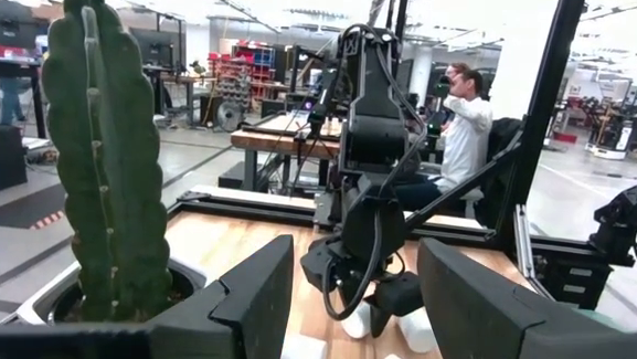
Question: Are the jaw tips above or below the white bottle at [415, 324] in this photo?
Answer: above

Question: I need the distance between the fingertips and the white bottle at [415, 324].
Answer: approx. 39.3 cm

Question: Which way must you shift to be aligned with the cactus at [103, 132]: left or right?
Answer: left

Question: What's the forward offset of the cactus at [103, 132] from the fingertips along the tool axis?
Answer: approx. 13.8 cm

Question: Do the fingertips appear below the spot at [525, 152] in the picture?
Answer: yes

